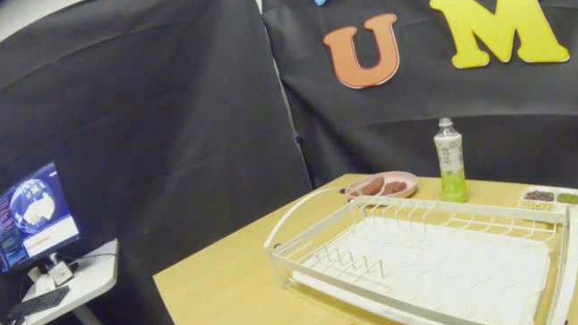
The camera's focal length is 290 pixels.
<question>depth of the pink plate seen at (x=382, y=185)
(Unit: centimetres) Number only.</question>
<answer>78.1</answer>
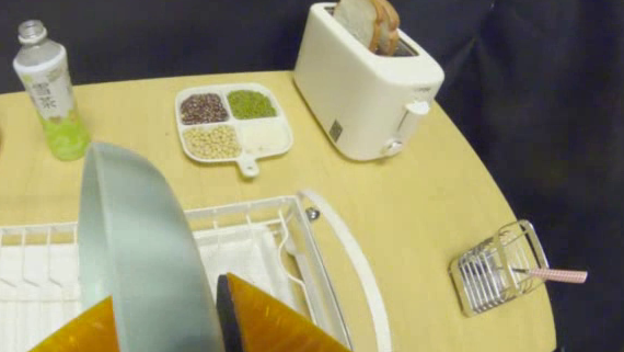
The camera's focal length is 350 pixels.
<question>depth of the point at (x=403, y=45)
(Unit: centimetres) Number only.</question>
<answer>48.7</answer>
